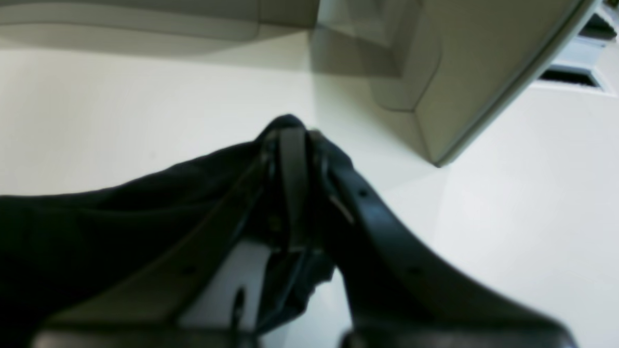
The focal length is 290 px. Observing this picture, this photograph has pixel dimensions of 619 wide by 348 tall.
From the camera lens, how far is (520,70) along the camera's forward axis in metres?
0.26

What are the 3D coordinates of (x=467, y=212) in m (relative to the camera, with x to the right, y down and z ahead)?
(0.198, 0.048, 0.359)

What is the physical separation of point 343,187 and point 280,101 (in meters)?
0.35

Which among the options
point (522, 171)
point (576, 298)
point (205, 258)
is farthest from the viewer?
point (522, 171)

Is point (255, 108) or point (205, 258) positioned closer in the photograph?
point (205, 258)

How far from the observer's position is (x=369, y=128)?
414 mm

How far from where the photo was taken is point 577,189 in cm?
40.8

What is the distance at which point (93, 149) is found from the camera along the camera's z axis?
327 millimetres

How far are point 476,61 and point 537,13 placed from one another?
0.07 metres

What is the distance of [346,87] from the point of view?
0.46m

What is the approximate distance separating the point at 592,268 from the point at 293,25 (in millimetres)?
566

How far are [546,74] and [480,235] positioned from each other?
447 mm

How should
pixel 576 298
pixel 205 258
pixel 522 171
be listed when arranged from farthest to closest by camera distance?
pixel 522 171 → pixel 576 298 → pixel 205 258

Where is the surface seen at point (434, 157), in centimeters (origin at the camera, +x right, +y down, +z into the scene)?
(16.8, -2.2, 38.5)

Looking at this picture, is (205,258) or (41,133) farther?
(41,133)

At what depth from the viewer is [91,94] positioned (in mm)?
371

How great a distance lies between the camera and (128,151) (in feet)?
1.09

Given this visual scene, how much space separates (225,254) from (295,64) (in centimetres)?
45.3

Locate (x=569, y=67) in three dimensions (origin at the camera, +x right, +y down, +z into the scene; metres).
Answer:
(0.546, -0.223, 0.597)

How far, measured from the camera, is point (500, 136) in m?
0.45

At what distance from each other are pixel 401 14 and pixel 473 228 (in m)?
0.36

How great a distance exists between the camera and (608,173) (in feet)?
1.44

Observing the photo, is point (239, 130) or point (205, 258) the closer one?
point (205, 258)
